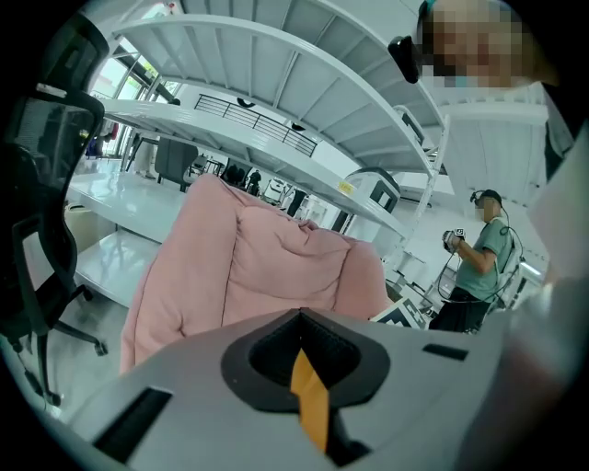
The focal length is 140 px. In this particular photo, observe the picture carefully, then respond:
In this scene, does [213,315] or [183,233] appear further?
[213,315]

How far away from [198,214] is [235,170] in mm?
2374

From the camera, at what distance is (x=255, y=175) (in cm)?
505.2

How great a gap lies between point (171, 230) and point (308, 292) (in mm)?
366

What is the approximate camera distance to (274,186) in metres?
5.06

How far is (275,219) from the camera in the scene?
0.35 metres

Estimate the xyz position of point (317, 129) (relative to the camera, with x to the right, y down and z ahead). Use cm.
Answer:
(15.2, -76.5, 83.6)

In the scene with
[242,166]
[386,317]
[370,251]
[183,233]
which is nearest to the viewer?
[386,317]

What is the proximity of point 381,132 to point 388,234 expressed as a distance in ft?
14.11

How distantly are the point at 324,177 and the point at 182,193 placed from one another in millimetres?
943

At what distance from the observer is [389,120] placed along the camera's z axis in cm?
43.4

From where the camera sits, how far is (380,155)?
0.80 m

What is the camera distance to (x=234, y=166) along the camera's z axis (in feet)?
6.90

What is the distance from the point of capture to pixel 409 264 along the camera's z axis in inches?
129.16

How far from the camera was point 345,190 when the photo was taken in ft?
1.56

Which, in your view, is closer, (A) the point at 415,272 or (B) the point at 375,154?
(B) the point at 375,154

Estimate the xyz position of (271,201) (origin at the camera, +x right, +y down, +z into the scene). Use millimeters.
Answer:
(-950, -1336, 5032)
